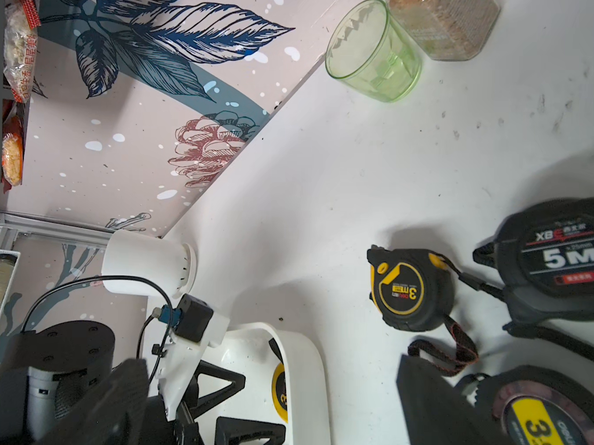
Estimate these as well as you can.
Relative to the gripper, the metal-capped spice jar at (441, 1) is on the right.
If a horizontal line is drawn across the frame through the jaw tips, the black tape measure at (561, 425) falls below it.
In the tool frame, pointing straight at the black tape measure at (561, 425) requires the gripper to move down.
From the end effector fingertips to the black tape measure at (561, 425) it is 17.5 centimeters.
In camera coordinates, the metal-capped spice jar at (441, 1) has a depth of 22.4 centimeters.
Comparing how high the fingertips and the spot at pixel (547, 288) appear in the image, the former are lower.
